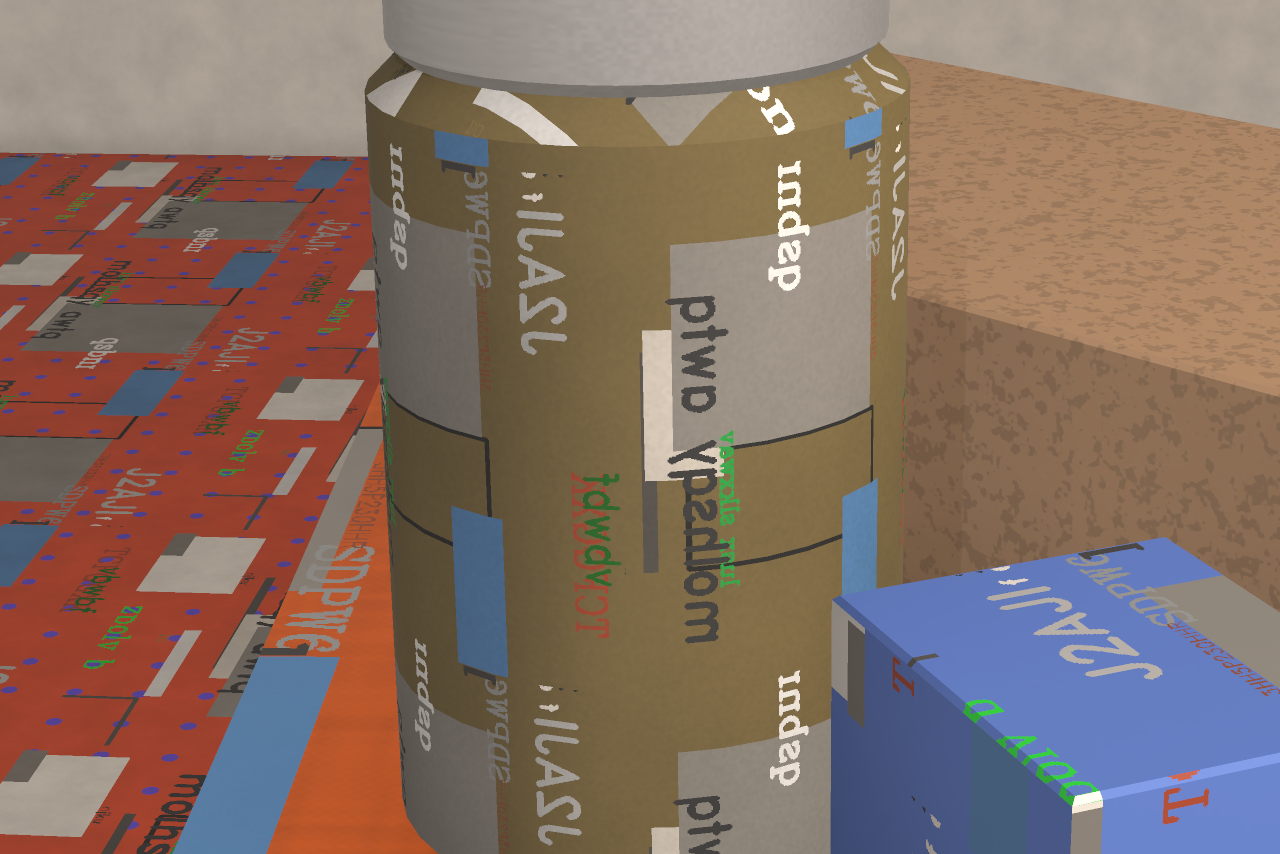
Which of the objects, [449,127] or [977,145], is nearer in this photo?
[449,127]

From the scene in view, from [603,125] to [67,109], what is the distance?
319.9cm

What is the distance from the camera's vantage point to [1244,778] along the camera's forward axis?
32.5 centimetres

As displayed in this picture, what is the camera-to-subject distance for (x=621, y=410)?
35.7 centimetres

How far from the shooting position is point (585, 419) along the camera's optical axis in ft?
1.174

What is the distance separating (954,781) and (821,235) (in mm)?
71

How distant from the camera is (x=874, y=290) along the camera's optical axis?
36.9 cm

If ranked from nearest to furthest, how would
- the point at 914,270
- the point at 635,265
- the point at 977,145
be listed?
1. the point at 635,265
2. the point at 914,270
3. the point at 977,145

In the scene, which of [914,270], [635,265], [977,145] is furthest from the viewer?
[977,145]

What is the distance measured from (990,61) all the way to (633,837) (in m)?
2.990

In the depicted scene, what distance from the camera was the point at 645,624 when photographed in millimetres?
367

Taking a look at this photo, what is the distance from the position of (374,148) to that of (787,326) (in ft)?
0.198

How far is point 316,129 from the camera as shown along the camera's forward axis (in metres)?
3.420

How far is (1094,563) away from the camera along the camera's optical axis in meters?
0.380

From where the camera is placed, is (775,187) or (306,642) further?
(306,642)

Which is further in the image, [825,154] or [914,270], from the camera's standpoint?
[914,270]

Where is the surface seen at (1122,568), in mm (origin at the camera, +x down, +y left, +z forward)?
(19, -65, 378)

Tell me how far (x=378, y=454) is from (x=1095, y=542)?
17.7 cm

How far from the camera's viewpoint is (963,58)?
330.1 cm

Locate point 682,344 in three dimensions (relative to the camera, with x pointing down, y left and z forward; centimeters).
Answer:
(-1.0, -0.5, 35.4)

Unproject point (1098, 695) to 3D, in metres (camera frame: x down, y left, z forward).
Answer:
(0.033, -0.056, 0.342)

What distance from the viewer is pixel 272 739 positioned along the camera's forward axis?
445 mm

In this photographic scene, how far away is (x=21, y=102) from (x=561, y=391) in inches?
126.30
